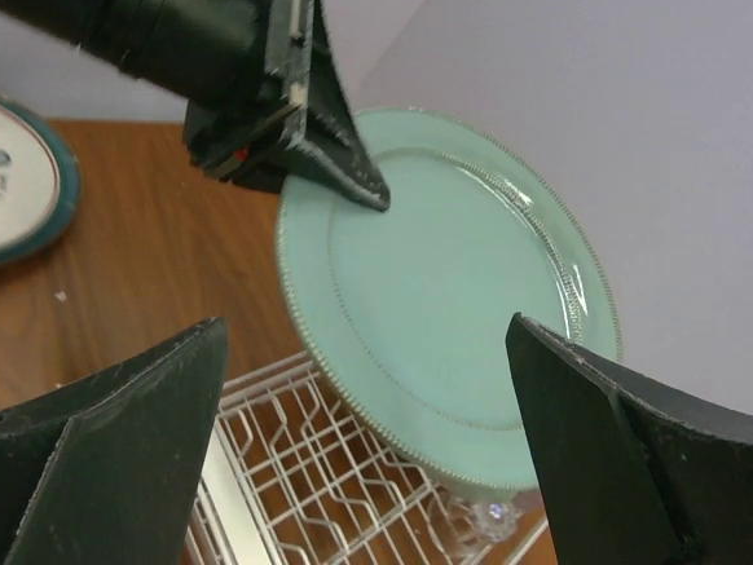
Operator: Moving forward 10 cm along where it's aimed, does the hand stay short of the teal plate at <404, 296>? Yes or no?
Robot: No.
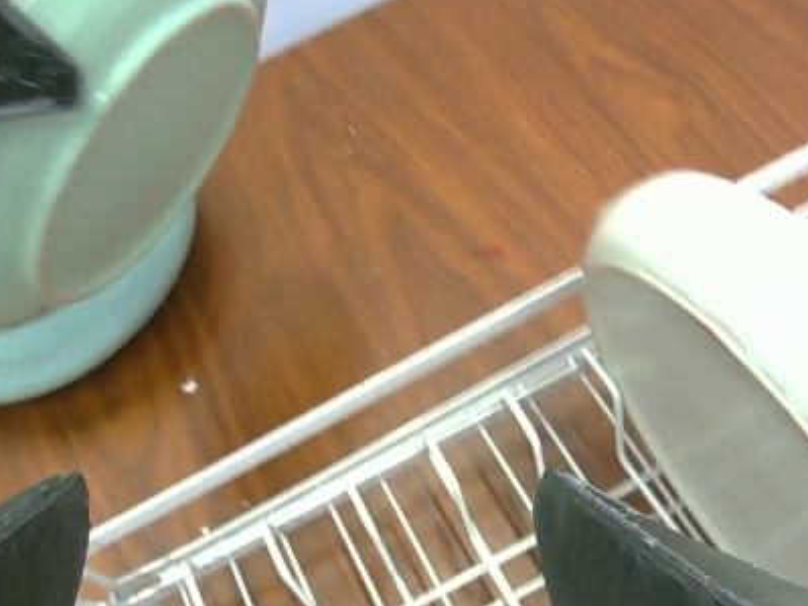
Operator: Moving forward 1.9 cm along where it's aimed, does the hand stay short of the white bowl at <766, 341>? Yes or no?
Robot: Yes.
